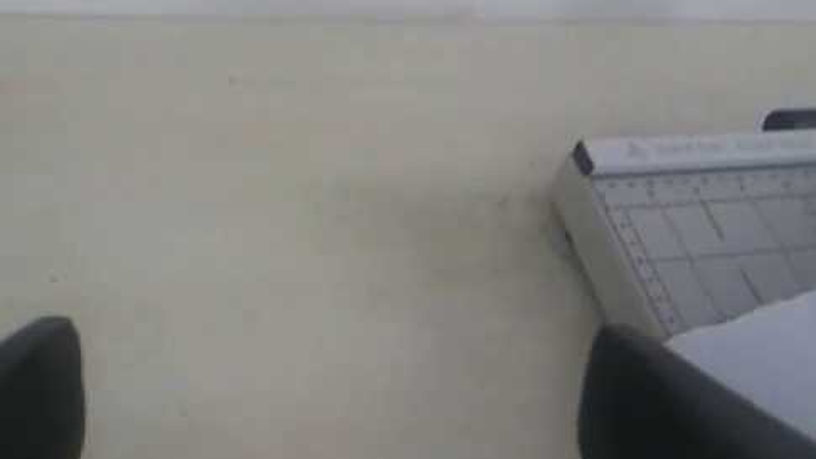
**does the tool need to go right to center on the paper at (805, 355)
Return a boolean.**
true

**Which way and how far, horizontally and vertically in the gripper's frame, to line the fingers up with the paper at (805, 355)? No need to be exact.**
0.20 metres right, 0.12 metres down

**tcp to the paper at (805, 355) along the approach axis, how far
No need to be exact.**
about 0.19 metres

